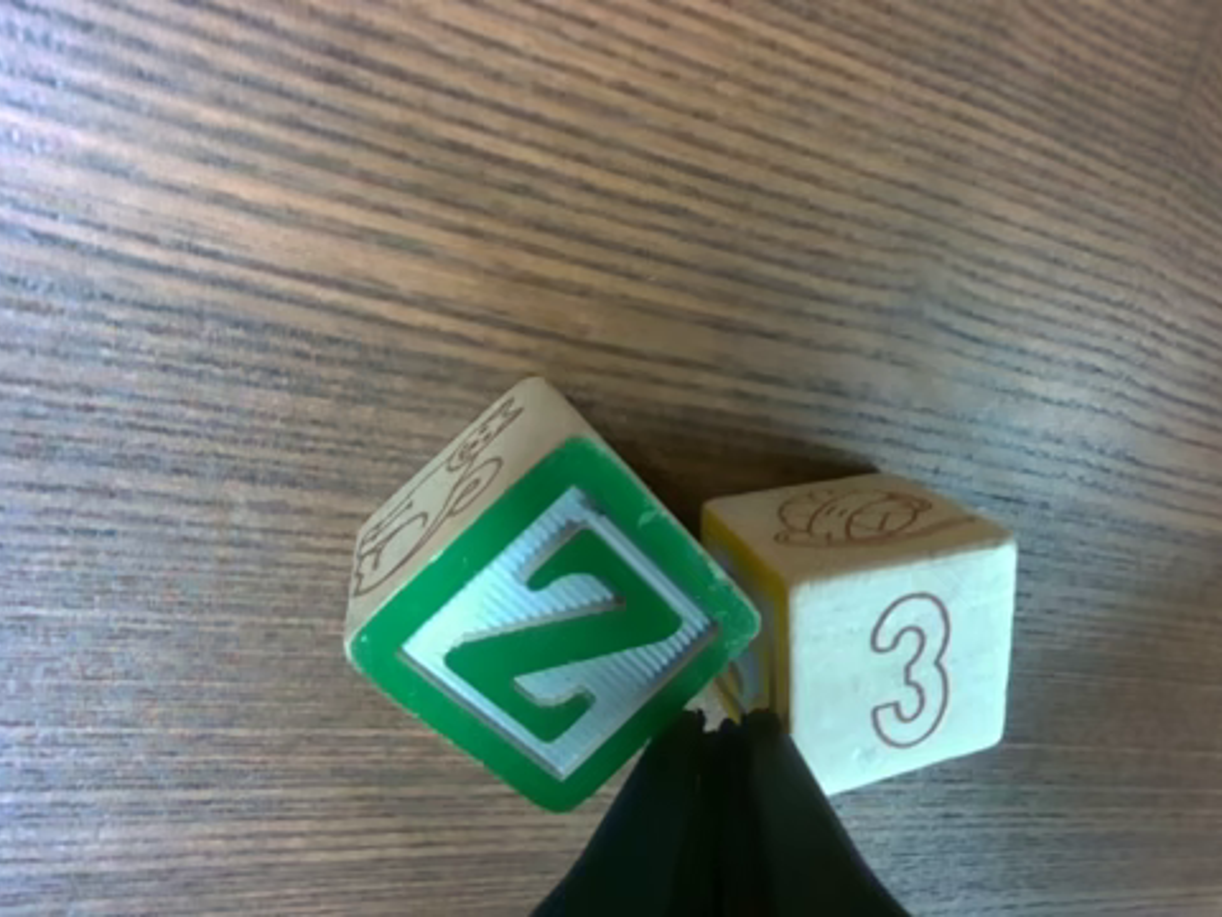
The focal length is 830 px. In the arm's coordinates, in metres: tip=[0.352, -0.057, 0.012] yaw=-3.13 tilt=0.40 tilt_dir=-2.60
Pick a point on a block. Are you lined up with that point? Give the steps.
Block: at (543, 622)
Where the gripper would land: (663, 651)
Error right in the picture: about -0.020 m
Error up in the picture: about 0.022 m
Picture right, in the arm's axes = (cos(yaw), sin(yaw)) = (cos(-3.13), sin(-3.13)) = (-1.000, -0.012)
Picture up, in the arm's axes = (-sin(yaw), cos(yaw)) = (0.012, -1.000)
Move = error right * picture right + error up * picture up = -0.020 * (-1.000, -0.012) + 0.022 * (0.012, -1.000) = (0.020, -0.022) m
Target = tip + move = (0.352, -0.057) + (0.020, -0.022) = (0.372, -0.079) m
Distance to move = sqrt(0.020^2 + (-0.022)^2) = 0.030 m
Lined up (within 0.02 m)? 0.030 >= 0.02, so no
